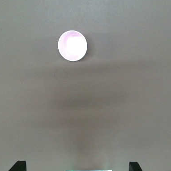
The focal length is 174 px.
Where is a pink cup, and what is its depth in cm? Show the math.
Position in the image: (72, 45)
Edge pixels: (72, 30), (72, 61)
Size in pixels = 61 - 30 = 31 px
Actual size ≈ 8.1 cm
Distance = focal length × actual size / size in pixels = 174 × 8.1 / 31 = 45.5 cm
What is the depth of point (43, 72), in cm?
55.9
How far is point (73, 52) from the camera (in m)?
0.508
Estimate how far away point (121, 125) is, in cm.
63.4
